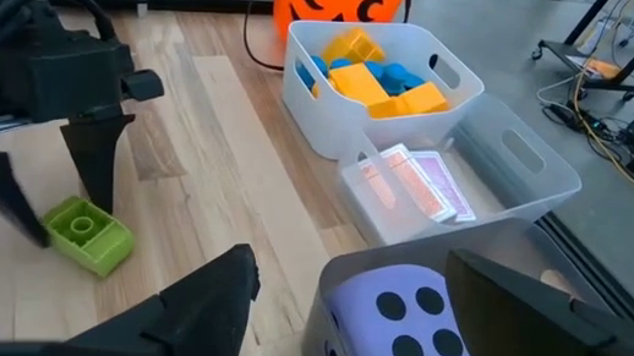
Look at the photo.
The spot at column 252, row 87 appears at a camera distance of 47 cm.
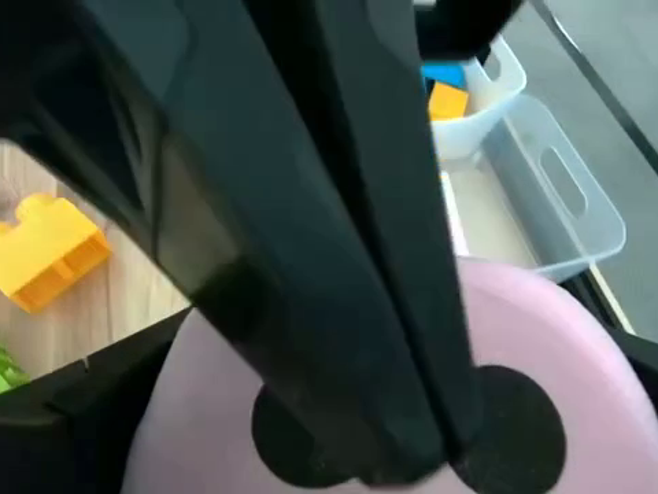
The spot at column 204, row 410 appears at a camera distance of 6 cm.
